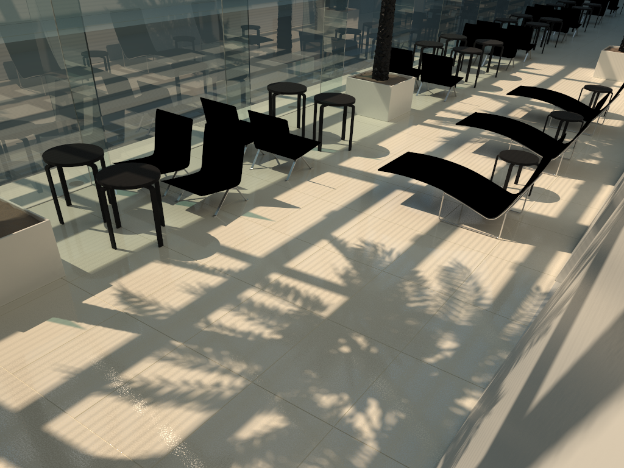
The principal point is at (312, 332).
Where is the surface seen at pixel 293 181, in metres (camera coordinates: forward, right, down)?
(7.82, -0.27, -2.22)

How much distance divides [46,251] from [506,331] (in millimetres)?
4620

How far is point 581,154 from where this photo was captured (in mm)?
9308

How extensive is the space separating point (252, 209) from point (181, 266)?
5.36 feet

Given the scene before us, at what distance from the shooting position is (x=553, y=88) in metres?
13.0

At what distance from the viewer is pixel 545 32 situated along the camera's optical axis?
1705cm

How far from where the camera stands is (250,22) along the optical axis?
8.69 meters

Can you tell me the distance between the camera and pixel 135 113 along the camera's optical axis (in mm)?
7557

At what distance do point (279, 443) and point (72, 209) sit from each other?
467cm

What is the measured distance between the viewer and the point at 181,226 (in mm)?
6586

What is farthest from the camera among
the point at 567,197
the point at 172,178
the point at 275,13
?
the point at 275,13

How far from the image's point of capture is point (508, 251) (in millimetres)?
6431

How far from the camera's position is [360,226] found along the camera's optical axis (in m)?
6.79

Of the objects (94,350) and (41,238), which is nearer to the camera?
(94,350)

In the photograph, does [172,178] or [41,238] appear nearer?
[41,238]

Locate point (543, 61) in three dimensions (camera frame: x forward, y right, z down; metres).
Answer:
(15.48, 6.74, -7.90)

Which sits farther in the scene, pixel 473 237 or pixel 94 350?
pixel 473 237

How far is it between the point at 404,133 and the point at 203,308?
632 cm

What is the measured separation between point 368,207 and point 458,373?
3345 millimetres

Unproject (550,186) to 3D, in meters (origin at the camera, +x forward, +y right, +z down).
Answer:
(8.09, 3.63, -2.23)

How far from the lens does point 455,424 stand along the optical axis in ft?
13.8

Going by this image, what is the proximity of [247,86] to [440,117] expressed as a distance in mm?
4212

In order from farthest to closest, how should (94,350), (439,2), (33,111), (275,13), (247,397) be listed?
(439,2) > (275,13) > (33,111) > (94,350) > (247,397)
